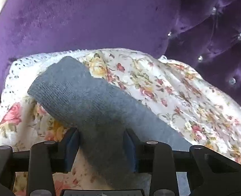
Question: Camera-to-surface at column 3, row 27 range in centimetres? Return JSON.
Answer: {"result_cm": 22.0}

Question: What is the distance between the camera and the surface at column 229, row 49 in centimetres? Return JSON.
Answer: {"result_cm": 48.5}

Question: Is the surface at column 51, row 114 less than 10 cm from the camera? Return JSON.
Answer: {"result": false}

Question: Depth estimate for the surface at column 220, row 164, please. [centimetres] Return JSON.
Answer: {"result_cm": 8.4}

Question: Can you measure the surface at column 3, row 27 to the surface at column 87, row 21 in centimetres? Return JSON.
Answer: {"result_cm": 11.1}

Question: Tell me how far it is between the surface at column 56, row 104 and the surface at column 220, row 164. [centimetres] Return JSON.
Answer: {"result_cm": 13.8}

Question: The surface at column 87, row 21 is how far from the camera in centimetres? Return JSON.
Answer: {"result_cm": 26.1}

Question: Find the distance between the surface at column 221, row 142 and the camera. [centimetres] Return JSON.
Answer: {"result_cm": 30.8}

